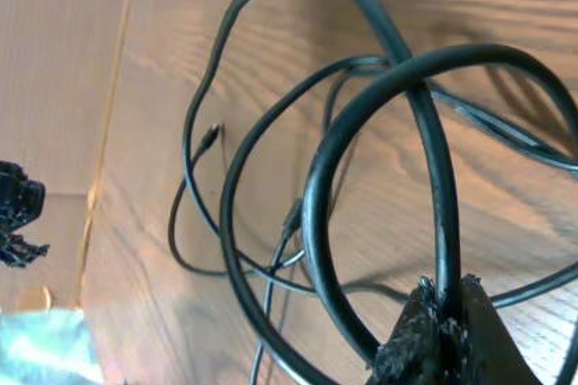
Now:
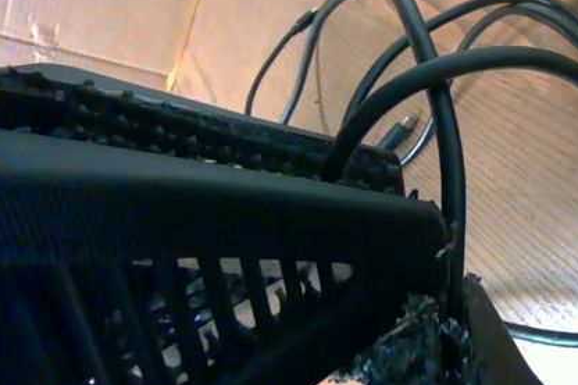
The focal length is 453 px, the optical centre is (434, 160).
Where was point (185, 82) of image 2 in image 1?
[105, 198]
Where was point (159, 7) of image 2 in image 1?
[69, 133]
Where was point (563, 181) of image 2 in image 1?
[380, 220]
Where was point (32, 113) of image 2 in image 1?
out of view
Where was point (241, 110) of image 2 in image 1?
[156, 215]
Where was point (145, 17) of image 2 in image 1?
[56, 145]
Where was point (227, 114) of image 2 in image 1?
moved
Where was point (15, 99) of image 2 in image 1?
moved
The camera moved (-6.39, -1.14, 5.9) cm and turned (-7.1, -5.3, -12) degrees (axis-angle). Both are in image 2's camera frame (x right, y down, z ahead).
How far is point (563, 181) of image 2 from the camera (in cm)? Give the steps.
In image 1: (380, 220)
Lens distortion: small
Without the rotation = (380, 220) rotated by (7.1, 5.3, 12) degrees = (417, 156)
Parallax in x = 417 - 563 = -146 px
Pixels from centre = 417 - 434 = -17 px
Depth = (focal length * move right - pixels from centre * move ahead) / parallax = (453 * (-6.39) - (-17) * 5.9) / (-146) = (-2894.67 - (-100.3)) / (-146) = -2794.37 / (-146) = 19.1 cm
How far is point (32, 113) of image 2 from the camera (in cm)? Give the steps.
In image 1: out of view, so can't triangulate
Depth by eye ≈ 8.1 cm
